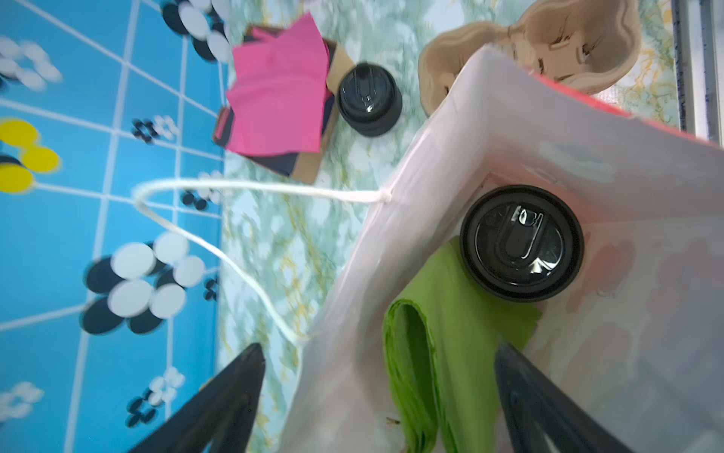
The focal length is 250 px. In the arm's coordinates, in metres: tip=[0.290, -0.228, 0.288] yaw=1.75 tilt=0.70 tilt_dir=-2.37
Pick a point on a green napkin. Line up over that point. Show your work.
Green napkin: at (436, 389)
Going straight down, the gripper lands at: (411, 319)
Error right in the image ≈ 0.014 m
Error up in the image ≈ -0.026 m
Image right, in the arm's axes = (cos(yaw), sin(yaw)) = (cos(1.75), sin(1.75)) = (-0.178, 0.984)
Image up, in the arm's axes = (-sin(yaw), cos(yaw)) = (-0.984, -0.178)
Move = error right · image right + error up · image up = 0.014 · (-0.178, 0.984) + (-0.026) · (-0.984, -0.178) = (0.023, 0.018) m
New position = tip + move = (0.290, -0.228) + (0.023, 0.018) = (0.313, -0.210) m
Length of the move = √(0.023² + 0.018²) = 0.029 m
Already lined up (within 0.02 m)? 0.029 ≥ 0.02, so no
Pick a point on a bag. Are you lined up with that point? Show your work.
Bag: at (637, 180)
Going straight down, the gripper lands at: (411, 319)
Error right in the image ≈ 0.105 m
Error up in the image ≈ 0.066 m
Image right, in the arm's axes = (cos(yaw), sin(yaw)) = (cos(1.75), sin(1.75)) = (-0.178, 0.984)
Image up, in the arm's axes = (-sin(yaw), cos(yaw)) = (-0.984, -0.178)
Move = error right · image right + error up · image up = 0.105 · (-0.178, 0.984) + 0.066 · (-0.984, -0.178) = (-0.084, 0.092) m
New position = tip + move = (0.290, -0.228) + (-0.084, 0.092) = (0.206, -0.136) m
Length of the move = √((-0.084)² + 0.092²) = 0.125 m
Lined up (within 0.02 m)? 0.125 ≥ 0.02, so no
